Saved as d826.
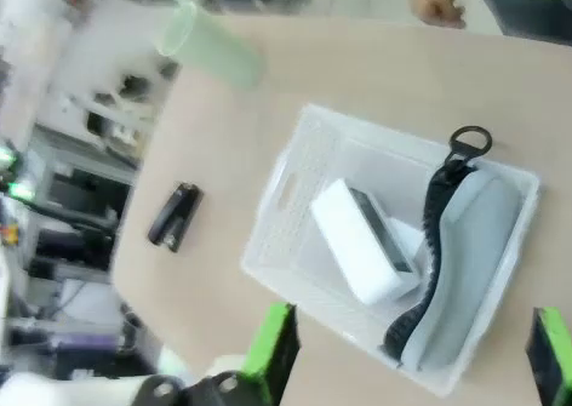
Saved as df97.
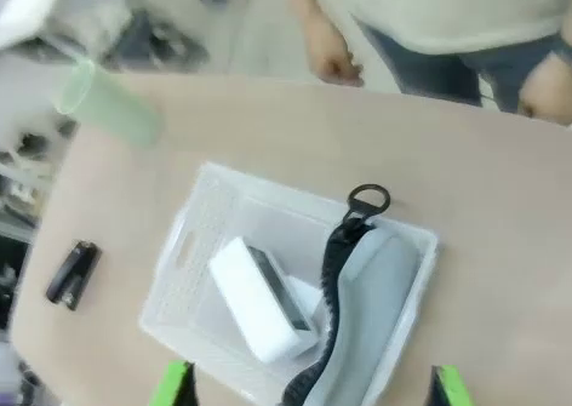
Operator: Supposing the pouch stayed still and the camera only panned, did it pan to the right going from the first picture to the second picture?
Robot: Yes.
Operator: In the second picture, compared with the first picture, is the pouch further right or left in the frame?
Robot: Left.
